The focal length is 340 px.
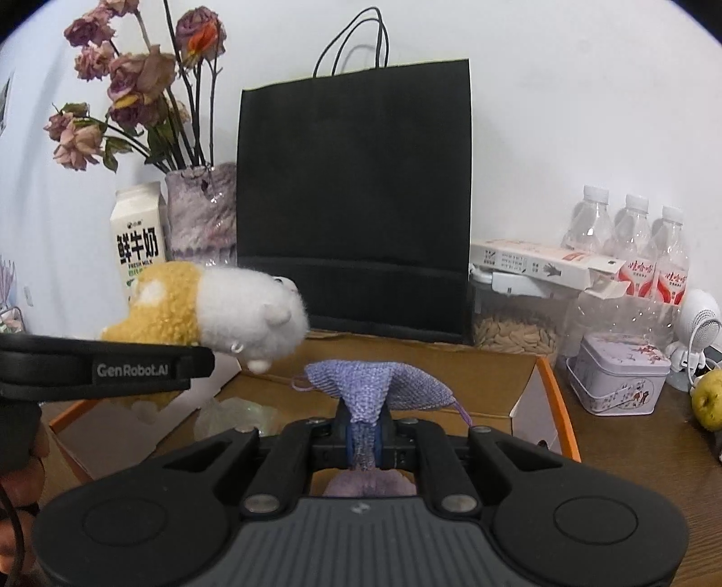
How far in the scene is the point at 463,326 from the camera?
1.018 ft

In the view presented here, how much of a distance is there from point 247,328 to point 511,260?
23.5cm

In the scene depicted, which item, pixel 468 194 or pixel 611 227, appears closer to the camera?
pixel 468 194

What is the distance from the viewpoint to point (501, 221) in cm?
36.7

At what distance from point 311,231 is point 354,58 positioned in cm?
25.4

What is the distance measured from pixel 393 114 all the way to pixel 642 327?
0.373m

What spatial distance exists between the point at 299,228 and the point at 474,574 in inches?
13.03

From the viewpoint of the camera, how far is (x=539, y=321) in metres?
0.302

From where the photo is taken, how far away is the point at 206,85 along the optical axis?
0.364 metres

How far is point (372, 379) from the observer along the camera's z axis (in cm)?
12.1

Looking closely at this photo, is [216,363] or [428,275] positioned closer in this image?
[428,275]

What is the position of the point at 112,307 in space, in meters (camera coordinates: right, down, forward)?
(-0.610, -0.045, 0.651)

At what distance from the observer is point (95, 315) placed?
2.276 feet

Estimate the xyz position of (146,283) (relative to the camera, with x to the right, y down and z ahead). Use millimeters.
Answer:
(-129, -25, 170)

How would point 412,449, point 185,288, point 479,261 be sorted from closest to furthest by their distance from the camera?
point 412,449, point 185,288, point 479,261

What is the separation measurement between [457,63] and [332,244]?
21.3 cm

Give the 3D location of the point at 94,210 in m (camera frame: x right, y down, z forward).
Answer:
(-0.623, -0.269, 0.559)

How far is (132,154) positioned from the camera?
47.8cm

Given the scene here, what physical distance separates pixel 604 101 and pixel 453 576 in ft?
1.568

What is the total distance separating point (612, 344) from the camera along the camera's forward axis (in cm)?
28.5

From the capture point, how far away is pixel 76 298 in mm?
706

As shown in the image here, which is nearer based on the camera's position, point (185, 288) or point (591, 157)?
point (185, 288)

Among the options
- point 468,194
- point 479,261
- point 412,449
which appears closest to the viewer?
point 412,449
